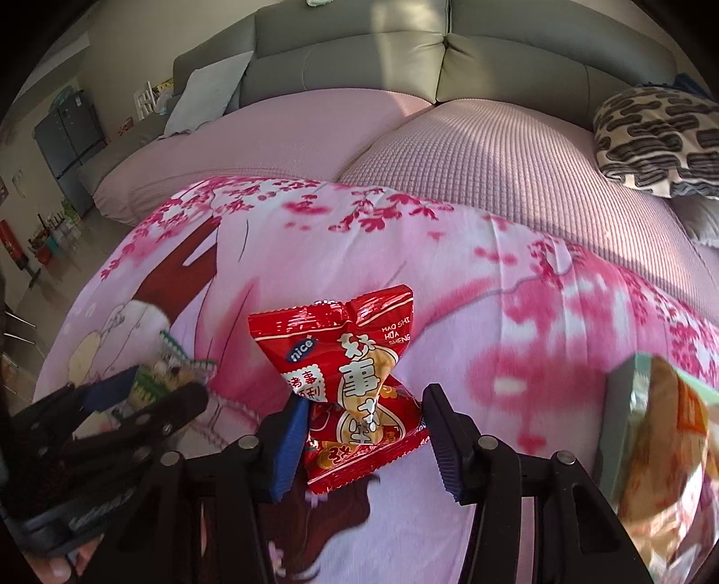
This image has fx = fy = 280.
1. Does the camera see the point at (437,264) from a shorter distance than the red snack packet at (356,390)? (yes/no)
no
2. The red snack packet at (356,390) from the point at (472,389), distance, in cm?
6.8
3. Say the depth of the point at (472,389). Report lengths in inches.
5.2
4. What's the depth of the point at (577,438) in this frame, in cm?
10.6
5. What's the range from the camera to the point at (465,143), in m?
0.277
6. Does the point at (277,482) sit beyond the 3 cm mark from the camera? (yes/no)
yes
